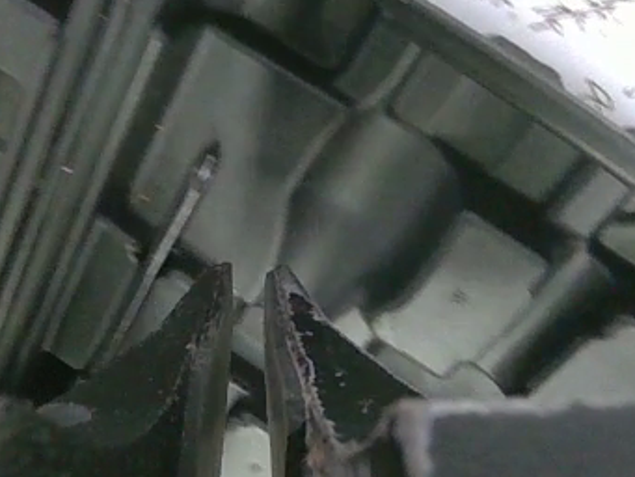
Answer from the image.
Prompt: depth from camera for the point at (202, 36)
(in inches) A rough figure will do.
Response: 6in

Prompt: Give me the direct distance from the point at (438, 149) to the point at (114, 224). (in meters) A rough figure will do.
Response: 0.08m

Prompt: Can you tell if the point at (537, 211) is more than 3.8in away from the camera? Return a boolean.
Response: True

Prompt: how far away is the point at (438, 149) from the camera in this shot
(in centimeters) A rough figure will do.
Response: 16cm

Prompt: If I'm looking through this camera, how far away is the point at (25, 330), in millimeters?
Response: 194mm

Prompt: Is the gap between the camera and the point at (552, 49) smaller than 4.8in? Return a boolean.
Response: False

